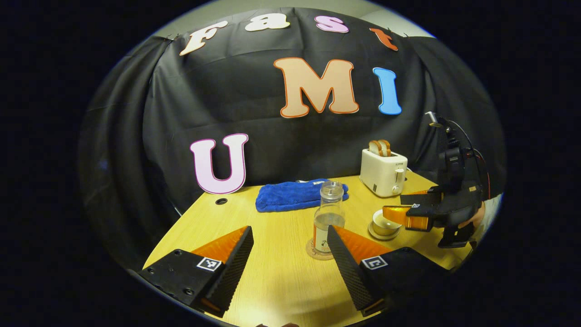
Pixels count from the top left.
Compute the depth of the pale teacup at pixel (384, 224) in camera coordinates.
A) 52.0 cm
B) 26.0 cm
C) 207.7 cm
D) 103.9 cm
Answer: B) 26.0 cm
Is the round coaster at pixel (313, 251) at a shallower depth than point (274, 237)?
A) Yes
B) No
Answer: A) Yes
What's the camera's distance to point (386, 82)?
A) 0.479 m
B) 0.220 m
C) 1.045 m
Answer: A) 0.479 m
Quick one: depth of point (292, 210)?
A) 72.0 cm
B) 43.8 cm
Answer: B) 43.8 cm
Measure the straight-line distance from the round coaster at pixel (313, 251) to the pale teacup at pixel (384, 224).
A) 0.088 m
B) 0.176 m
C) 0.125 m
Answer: B) 0.176 m
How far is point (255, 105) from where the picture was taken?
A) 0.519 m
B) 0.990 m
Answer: A) 0.519 m
